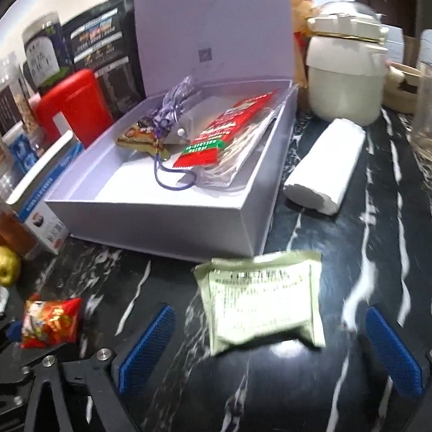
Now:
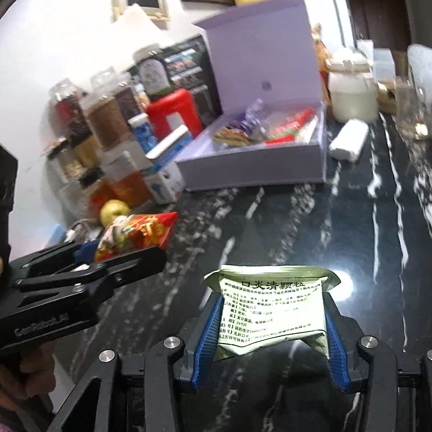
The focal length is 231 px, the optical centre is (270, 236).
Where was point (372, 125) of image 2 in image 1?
[370, 130]
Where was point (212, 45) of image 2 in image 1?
[138, 1]
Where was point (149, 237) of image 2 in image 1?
moved
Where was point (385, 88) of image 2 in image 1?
[400, 73]
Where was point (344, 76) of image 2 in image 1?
[337, 44]
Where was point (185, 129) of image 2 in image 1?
[69, 138]
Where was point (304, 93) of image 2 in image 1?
[264, 68]
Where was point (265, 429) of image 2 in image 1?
out of view
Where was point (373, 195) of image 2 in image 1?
[353, 326]
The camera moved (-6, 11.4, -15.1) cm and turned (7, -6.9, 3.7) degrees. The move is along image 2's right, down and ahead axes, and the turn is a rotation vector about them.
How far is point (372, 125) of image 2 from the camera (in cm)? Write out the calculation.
Same point in image 1: (370, 130)
Lens distortion: too large to triangulate
Depth ~ 40.8 cm
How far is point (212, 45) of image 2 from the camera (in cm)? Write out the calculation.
Same point in image 1: (138, 1)
Lens distortion: too large to triangulate
Depth ~ 35.8 cm
